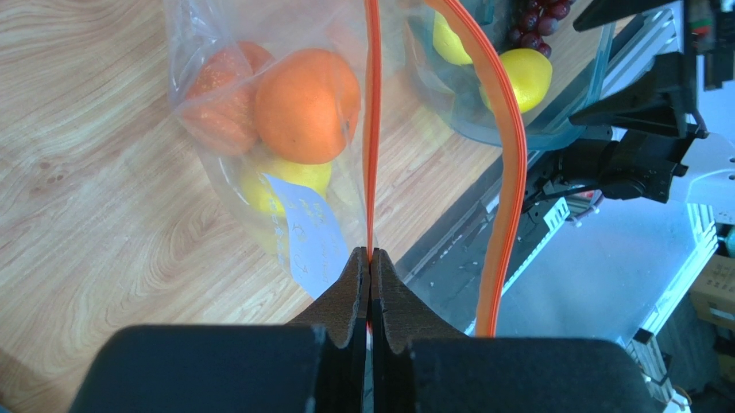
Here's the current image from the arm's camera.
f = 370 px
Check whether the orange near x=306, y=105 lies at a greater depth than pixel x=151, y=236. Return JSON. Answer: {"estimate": false}
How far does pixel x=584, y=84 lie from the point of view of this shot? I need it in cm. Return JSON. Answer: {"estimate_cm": 51.8}
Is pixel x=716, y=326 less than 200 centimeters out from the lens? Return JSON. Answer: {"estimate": false}
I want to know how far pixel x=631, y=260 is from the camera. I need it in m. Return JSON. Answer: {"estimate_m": 0.682}
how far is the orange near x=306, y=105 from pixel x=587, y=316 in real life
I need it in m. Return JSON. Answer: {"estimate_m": 0.634}
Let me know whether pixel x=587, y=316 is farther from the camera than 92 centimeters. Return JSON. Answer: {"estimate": false}
